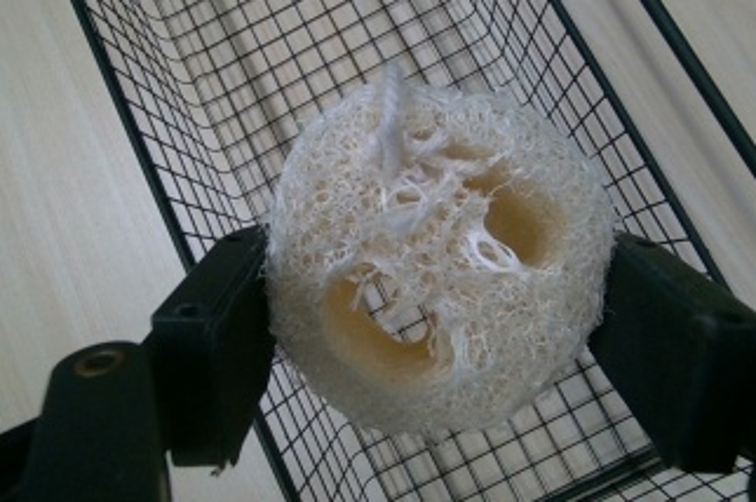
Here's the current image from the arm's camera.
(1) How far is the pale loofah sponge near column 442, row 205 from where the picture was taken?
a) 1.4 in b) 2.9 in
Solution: b) 2.9 in
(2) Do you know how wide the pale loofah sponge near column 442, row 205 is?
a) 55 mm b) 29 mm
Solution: a) 55 mm
